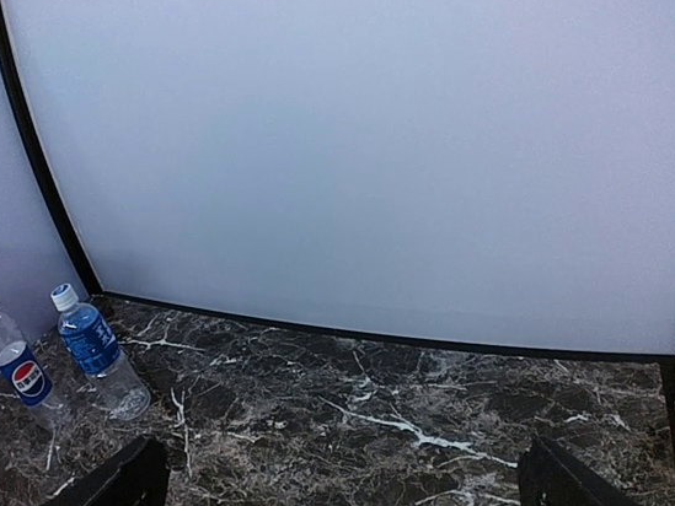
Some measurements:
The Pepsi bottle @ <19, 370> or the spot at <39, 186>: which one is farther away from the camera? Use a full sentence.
Of the two, the Pepsi bottle @ <19, 370> and the spot at <39, 186>, the farther is the spot at <39, 186>.
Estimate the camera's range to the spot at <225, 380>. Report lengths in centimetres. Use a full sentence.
The z-distance from the camera to the spot at <225, 380> is 56.7 centimetres.
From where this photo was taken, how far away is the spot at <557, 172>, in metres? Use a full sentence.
The range from the camera to the spot at <557, 172> is 0.402 metres.
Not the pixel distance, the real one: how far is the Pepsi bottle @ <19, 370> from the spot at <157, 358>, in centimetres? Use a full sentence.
A string stretched from the Pepsi bottle @ <19, 370> to the spot at <157, 358> would measure 23.6 centimetres.
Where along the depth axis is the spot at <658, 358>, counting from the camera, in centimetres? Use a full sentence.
Along the camera's viewing axis, the spot at <658, 358> is 43.1 centimetres out.
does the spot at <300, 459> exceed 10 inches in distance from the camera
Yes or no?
yes
